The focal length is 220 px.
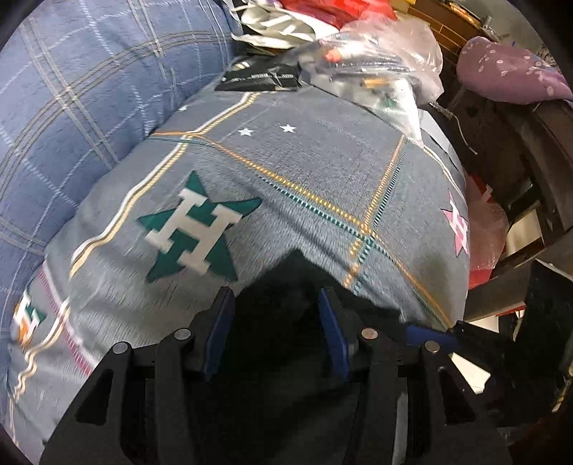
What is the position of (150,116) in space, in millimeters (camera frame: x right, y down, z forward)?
(-203, -190, 274)

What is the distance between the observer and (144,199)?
189mm

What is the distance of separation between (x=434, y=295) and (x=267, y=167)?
8.34 inches

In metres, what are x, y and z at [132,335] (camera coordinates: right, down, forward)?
(-0.111, 0.077, 0.129)

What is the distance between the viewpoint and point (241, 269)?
0.168 metres

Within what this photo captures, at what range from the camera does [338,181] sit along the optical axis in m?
0.224

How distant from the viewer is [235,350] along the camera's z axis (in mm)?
138

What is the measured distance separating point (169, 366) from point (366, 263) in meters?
0.168

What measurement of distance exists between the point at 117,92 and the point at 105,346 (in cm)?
30.6

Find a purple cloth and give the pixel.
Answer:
[509,72]

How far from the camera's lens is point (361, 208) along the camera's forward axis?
0.210m

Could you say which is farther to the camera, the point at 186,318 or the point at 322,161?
the point at 322,161

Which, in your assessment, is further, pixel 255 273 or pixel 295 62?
pixel 295 62

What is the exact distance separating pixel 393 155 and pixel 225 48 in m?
0.383

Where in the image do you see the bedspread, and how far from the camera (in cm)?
[304, 172], 22.5 cm

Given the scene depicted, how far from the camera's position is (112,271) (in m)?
0.150

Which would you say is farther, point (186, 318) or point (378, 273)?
point (378, 273)

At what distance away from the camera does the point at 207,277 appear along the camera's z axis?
0.531 feet

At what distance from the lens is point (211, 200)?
0.194m
